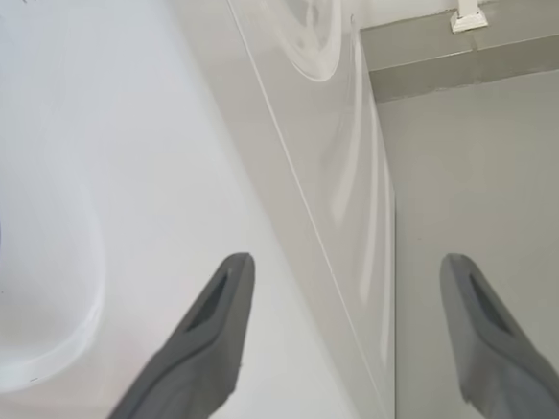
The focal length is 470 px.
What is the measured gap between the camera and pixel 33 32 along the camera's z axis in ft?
0.518

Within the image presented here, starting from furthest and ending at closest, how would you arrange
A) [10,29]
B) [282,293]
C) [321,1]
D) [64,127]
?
1. [321,1]
2. [282,293]
3. [64,127]
4. [10,29]

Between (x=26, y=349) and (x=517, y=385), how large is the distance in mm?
348

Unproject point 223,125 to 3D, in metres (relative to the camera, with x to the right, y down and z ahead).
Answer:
(-0.019, -0.031, 0.174)

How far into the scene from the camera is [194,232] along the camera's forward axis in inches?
8.08

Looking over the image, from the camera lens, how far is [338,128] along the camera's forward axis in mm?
355

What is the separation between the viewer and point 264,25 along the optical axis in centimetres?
21.9

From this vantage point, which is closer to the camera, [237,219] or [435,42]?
[237,219]

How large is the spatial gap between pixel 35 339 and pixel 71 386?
0.039m

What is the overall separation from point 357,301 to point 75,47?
0.247 metres

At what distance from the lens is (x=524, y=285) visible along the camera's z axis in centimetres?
50.2

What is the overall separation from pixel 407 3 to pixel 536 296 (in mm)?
627

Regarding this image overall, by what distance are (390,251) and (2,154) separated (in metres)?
0.414

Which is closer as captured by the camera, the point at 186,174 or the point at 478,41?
the point at 186,174

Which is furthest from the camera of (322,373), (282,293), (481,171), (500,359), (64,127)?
(481,171)

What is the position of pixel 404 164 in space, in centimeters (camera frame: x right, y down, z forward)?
(20.9, -7.2, 74.9)

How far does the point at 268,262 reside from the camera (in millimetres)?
211

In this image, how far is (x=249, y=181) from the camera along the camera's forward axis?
18.8cm

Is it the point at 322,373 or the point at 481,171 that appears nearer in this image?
the point at 322,373

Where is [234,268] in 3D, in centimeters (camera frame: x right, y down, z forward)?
(-0.8, 1.2, 9.5)

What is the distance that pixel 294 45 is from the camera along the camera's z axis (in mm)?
268

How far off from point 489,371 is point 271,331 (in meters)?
0.184

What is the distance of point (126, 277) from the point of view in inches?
9.23
